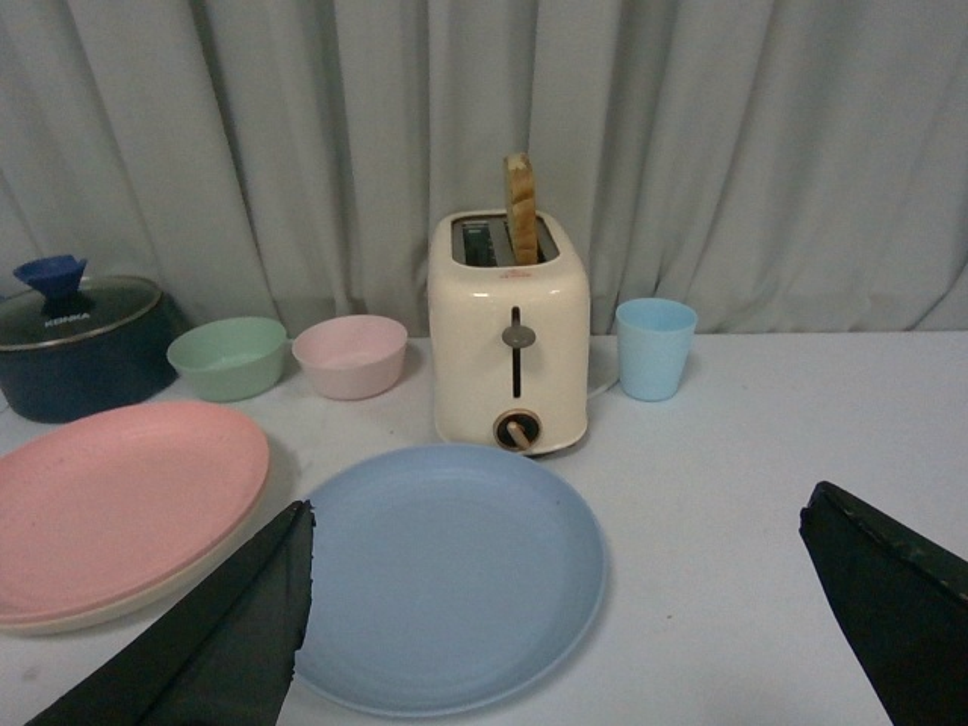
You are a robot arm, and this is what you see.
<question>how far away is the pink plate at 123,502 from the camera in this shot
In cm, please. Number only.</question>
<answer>48</answer>
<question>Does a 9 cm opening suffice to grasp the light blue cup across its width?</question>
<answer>Yes.</answer>
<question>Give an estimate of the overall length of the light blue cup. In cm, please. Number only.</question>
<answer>10</answer>
